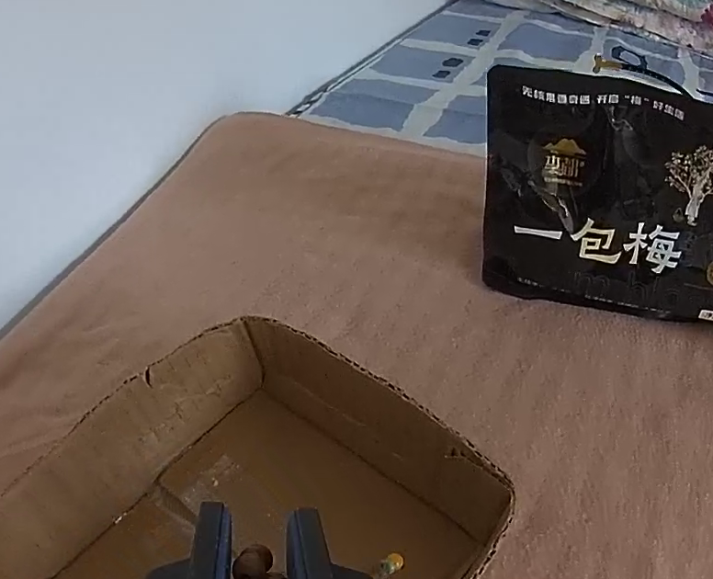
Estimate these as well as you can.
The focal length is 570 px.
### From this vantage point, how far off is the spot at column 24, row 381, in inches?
I'd estimate 13.1 inches.

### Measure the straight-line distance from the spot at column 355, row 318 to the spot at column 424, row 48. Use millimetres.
I'd say 566 millimetres.

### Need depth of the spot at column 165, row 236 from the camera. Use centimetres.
Estimated at 43.6 centimetres.

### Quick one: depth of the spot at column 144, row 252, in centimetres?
42.5 centimetres from the camera.

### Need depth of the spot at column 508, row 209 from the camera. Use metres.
I'd estimate 0.329 metres.

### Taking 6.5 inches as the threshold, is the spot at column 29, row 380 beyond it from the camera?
yes

